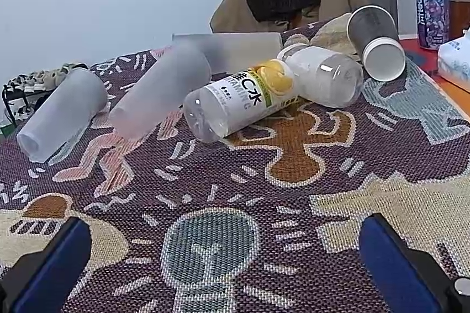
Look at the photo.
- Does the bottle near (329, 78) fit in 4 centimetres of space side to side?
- No.
